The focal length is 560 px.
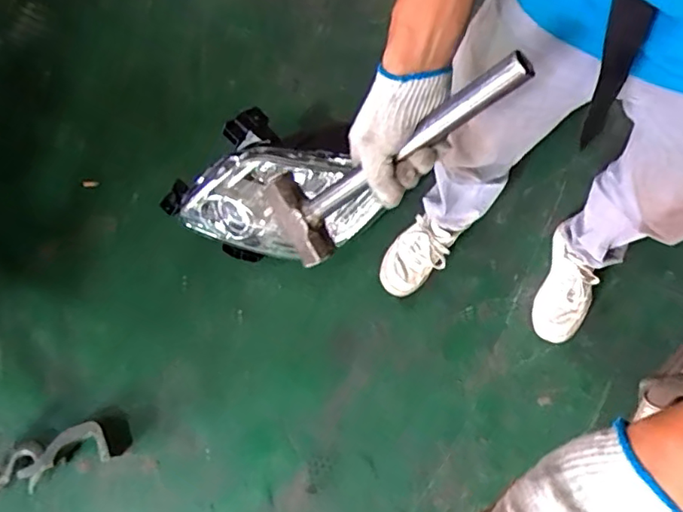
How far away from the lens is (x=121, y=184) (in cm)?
123.3

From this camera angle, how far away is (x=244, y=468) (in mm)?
1149

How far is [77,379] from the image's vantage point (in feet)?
3.888

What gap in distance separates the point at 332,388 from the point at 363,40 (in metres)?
0.907

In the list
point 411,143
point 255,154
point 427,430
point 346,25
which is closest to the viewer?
point 411,143

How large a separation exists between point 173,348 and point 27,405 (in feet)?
1.004

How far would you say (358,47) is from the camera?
149.1cm

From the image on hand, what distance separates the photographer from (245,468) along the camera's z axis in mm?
1150

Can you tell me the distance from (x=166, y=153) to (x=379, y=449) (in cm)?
80.2

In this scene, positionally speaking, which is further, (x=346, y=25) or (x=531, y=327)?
(x=346, y=25)

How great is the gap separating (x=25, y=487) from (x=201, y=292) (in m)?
0.519

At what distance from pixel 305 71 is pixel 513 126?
82.7 centimetres

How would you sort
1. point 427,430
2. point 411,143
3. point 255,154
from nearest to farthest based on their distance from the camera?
point 411,143 < point 255,154 < point 427,430

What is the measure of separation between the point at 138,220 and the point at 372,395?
0.665 meters

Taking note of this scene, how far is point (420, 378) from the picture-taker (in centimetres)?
122.5

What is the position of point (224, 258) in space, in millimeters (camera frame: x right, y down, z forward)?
(-276, 6, 1331)

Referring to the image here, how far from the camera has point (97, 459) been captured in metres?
1.142

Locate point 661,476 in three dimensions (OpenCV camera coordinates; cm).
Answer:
(16.5, 11.4, 29.0)

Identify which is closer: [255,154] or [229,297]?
[255,154]

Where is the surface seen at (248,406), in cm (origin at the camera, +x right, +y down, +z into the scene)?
(-19.6, 31.7, 118.1)

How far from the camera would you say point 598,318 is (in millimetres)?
1216

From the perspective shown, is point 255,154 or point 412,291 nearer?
point 255,154

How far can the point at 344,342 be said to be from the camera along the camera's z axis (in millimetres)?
1257
